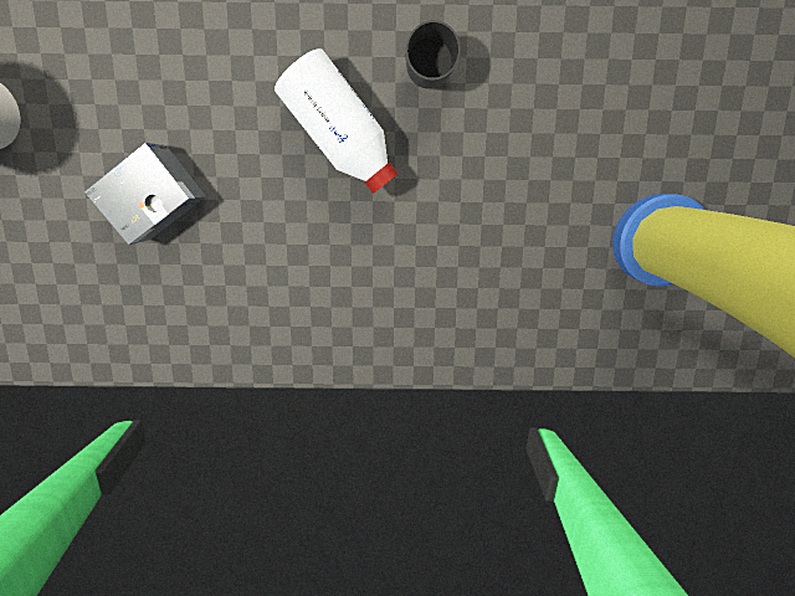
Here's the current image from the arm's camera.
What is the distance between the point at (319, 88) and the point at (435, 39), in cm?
12.0 centimeters.
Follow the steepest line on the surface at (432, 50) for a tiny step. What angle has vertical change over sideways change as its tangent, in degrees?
0 deg.
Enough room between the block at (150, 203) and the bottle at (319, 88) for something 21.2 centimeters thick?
No.
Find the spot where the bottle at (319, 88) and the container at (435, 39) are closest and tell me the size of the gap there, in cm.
4.8 centimeters.
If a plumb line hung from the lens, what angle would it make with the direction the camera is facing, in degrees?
14 deg.
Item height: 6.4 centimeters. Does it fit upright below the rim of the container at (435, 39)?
No.
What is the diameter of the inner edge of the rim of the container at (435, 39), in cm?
4.2 centimeters.
